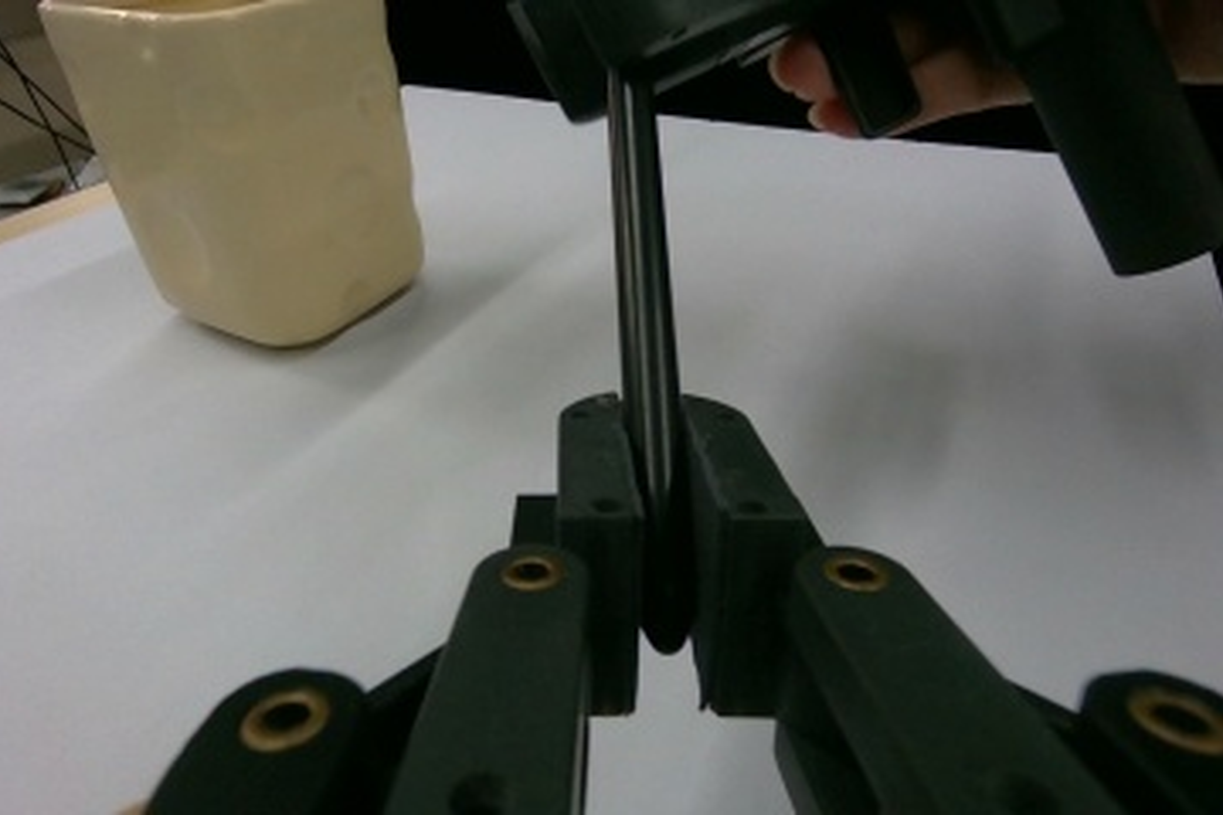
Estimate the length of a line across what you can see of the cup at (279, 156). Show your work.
Physical span ≈ 9.8 cm
Opposite edges: (109, 182), (404, 138)
Span in pixels = √((404 − 109)² + (182 − 138)²) = 298 px
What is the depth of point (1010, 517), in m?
0.197
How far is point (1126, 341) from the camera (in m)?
0.263
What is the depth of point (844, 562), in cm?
7.2
